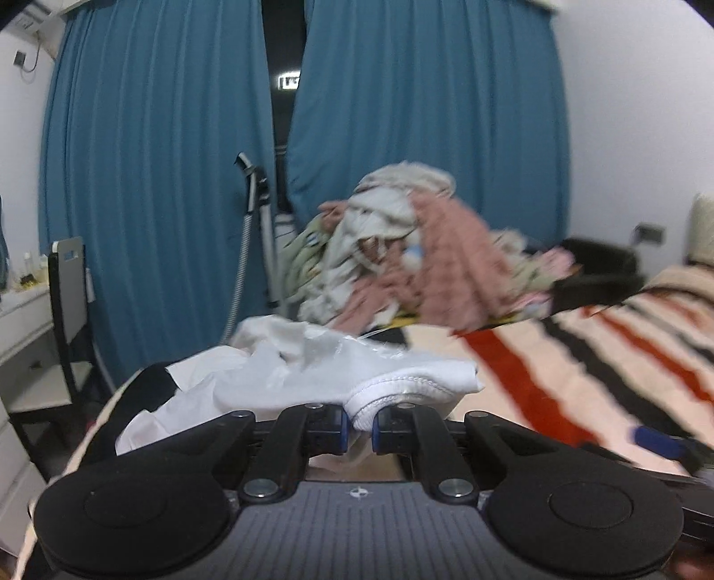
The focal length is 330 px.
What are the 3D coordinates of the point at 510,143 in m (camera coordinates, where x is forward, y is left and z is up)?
(1.520, -0.811, 0.909)

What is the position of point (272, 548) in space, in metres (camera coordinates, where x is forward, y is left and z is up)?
(0.045, 0.015, -0.041)

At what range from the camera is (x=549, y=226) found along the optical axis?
1.684m

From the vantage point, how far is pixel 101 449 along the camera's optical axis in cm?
30.3

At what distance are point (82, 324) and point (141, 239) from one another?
0.577m

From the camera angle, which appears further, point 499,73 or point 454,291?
point 499,73

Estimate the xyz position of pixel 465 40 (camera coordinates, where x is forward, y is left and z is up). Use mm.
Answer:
(1325, -579, 1501)

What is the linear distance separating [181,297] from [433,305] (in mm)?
1293

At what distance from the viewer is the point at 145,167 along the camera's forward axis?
135.3cm

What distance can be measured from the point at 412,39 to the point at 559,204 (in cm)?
125.8

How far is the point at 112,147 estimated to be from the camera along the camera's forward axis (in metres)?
1.272

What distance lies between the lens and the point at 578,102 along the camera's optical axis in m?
1.363

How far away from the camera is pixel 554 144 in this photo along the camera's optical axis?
1.533 metres

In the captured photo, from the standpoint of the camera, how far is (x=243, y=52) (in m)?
1.255

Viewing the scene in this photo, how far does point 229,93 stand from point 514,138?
1528 mm

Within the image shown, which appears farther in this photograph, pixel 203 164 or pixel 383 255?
pixel 203 164

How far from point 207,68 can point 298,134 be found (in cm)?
67.1

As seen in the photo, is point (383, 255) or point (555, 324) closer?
point (555, 324)

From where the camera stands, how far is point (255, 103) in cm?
136.5

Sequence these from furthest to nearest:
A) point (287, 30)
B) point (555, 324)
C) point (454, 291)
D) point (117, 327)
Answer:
point (117, 327) > point (287, 30) > point (454, 291) > point (555, 324)

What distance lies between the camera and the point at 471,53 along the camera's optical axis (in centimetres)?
134.9

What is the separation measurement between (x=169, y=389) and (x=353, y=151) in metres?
1.383

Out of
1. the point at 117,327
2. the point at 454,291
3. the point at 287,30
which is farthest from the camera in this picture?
the point at 117,327
